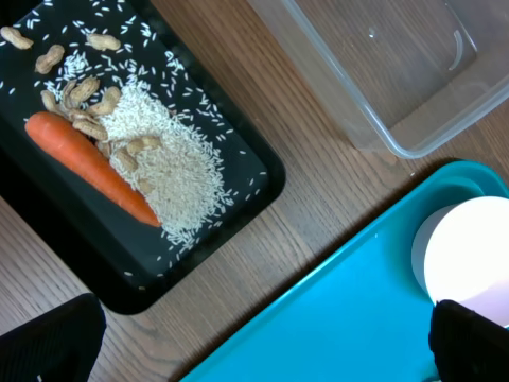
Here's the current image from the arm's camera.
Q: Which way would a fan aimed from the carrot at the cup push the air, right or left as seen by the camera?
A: Right.
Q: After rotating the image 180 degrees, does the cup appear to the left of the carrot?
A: Yes.
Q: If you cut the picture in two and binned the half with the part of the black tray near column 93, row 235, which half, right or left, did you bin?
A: Left.
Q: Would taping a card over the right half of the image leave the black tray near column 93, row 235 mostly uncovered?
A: Yes.
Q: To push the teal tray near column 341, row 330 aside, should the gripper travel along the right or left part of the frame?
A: Right.
